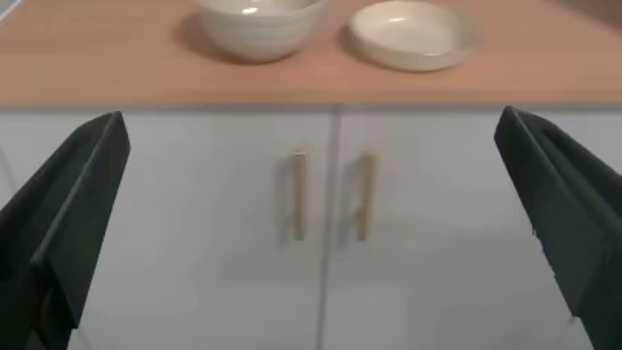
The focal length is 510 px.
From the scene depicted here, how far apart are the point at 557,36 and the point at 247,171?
392 millimetres

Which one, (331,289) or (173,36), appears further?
(331,289)

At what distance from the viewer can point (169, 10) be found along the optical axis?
596 millimetres

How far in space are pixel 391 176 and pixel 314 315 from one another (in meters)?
0.310

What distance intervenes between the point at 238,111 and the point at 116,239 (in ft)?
0.882

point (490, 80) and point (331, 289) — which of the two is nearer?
point (490, 80)

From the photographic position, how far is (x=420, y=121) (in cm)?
53.5

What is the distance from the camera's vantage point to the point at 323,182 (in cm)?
58.7

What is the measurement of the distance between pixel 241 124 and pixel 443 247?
33.3cm

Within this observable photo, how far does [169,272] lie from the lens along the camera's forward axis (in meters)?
0.699

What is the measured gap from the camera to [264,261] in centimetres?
69.3

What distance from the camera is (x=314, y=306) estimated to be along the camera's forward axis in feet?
2.546

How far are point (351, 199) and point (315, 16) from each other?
234mm

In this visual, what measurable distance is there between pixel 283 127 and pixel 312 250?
22.2 cm

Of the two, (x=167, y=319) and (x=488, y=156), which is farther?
(x=167, y=319)

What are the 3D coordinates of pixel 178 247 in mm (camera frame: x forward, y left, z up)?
(659, 176, -95)

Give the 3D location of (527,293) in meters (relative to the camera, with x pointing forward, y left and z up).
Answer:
(0.758, -0.312, -0.171)

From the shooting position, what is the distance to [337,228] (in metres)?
0.650

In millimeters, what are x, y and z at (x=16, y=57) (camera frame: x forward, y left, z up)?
(484, 300, 119)

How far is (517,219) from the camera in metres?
0.646

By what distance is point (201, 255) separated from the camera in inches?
26.62
